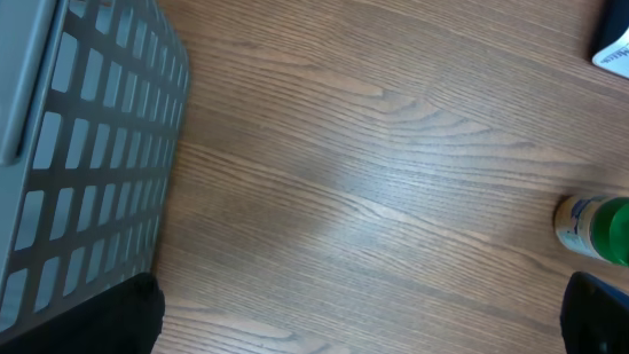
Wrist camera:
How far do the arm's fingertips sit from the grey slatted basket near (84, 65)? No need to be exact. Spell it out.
Six inches
